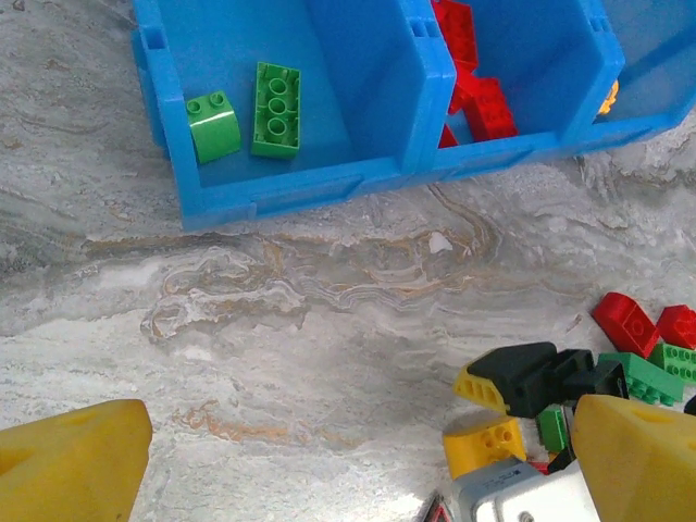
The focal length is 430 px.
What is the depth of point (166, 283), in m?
0.273
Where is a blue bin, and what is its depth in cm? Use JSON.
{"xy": [373, 60], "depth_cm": 28.1}
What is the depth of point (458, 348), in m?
0.335
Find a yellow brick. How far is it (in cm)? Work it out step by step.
Location: (489, 443)
Edges: (446, 456), (521, 436)
Apparent span = sqrt((521 - 446)^2 + (456 - 436)^2) = 78 px
Real span ≈ 5.8 cm
Depth = focal length * real span / apparent span = 430 * 5.8 / 78 = 32.0 cm
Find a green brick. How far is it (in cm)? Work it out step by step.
Location: (276, 108)
Edges: (255, 109), (299, 112)
Apparent span = sqrt((299 - 255)^2 + (112 - 109)^2) = 44 px
Real span ≈ 3.1 cm
Depth = focal length * real span / apparent span = 430 * 3.1 / 44 = 30.3 cm
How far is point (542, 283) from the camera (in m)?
0.378
